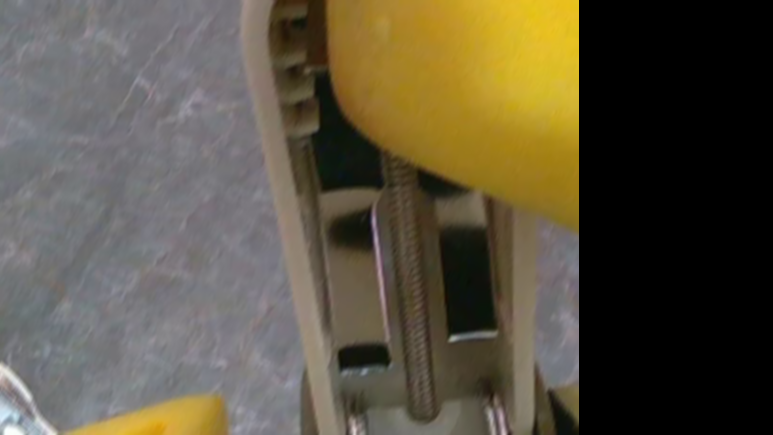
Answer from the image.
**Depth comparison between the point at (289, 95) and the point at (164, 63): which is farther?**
the point at (164, 63)

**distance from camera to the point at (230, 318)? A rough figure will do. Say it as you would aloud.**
thirty-five centimetres

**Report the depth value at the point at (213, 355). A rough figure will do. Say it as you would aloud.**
thirty-four centimetres

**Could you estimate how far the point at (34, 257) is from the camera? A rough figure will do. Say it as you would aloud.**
thirty-five centimetres

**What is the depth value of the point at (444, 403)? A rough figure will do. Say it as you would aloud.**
eight centimetres

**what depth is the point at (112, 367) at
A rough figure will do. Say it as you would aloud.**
thirty-three centimetres

